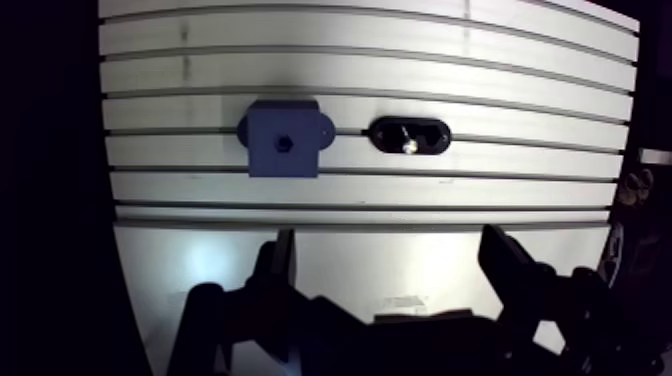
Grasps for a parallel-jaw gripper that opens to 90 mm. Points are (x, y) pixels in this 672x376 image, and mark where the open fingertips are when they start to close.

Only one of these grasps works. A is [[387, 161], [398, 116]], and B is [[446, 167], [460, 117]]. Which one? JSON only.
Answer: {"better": "A", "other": "slips"}

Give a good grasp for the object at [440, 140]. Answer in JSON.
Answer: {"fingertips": [[410, 165], [420, 111]]}

